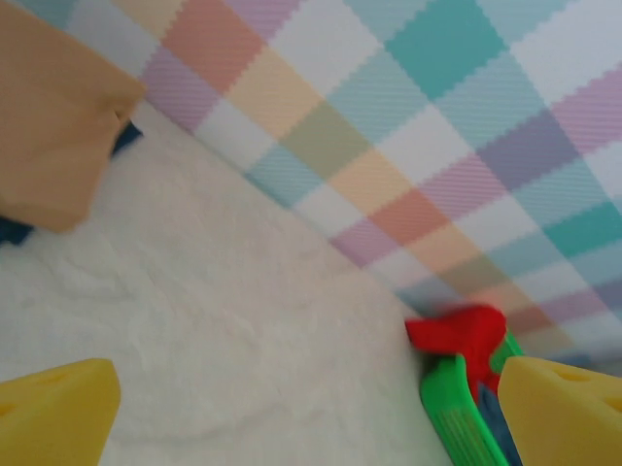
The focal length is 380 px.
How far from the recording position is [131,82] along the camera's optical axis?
36.1 centimetres

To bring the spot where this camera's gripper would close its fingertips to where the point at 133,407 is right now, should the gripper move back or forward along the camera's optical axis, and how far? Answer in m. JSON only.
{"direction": "forward", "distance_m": 0.227}

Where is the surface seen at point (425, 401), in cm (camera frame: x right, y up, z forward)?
(18.7, -26.1, 59.2)

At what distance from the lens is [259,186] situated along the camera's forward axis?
1.837 feet

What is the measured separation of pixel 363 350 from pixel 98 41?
0.52 metres

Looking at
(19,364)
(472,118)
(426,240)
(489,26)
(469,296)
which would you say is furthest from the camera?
(469,296)

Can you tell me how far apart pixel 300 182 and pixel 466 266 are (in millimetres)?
308

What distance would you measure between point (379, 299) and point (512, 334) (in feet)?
1.03

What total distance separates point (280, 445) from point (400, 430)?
22.0cm

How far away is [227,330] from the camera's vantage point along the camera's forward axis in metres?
0.42

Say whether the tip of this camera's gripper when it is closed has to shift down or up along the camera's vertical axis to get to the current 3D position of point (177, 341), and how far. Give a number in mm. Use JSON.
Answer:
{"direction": "down", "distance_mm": 69}

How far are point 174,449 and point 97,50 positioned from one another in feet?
1.44

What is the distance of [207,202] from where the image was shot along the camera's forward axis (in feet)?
1.56

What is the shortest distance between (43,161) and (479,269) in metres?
0.60

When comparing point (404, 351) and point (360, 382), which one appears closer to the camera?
point (360, 382)

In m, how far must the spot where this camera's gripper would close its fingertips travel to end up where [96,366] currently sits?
0.05

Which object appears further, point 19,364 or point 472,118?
point 472,118

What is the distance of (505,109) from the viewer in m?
0.42

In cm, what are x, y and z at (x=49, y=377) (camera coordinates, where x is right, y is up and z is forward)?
(-5.5, -3.0, 8.0)

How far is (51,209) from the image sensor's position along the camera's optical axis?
294 millimetres

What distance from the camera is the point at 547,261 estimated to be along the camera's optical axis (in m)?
0.59

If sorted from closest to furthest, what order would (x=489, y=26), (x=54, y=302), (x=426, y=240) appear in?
(x=54, y=302)
(x=489, y=26)
(x=426, y=240)

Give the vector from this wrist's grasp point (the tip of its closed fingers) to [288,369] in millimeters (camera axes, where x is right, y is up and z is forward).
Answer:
(-21, -124, 356)

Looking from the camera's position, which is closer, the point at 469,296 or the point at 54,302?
the point at 54,302

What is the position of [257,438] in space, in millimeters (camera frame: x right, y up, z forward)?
(-49, -207, 384)

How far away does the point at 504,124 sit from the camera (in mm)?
437

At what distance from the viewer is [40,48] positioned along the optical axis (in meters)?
0.32
